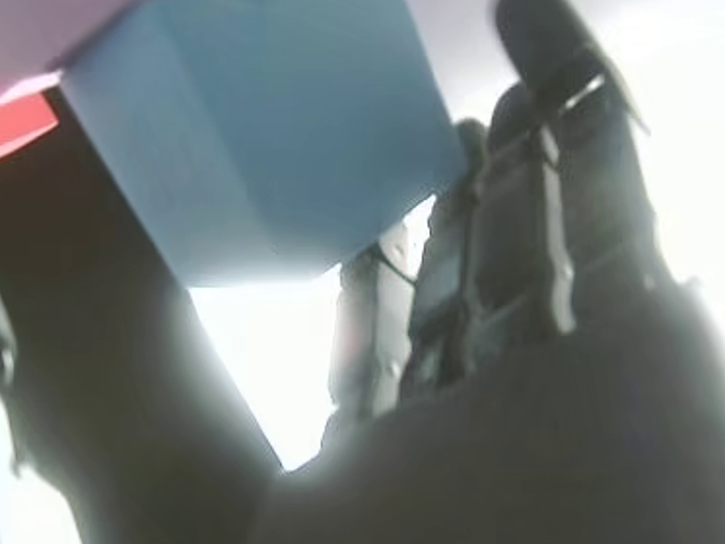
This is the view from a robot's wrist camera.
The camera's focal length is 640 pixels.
please estimate depth for pixel (376, 22)
Roughly is fine.
about 12 cm
How far away from the viewer does pixel (278, 364) sit? Roughly is fine.
about 52 cm
How far from the camera would you say pixel (372, 30) is? Roughly is fine.
about 12 cm
Please report the distance between the lens and pixel (65, 333). Roughly is fine.
about 64 cm
Say which is more distant from the camera: pixel (74, 300) or pixel (327, 96).
pixel (74, 300)
Depth to pixel (240, 129), please. Roughly is fine.
about 11 cm
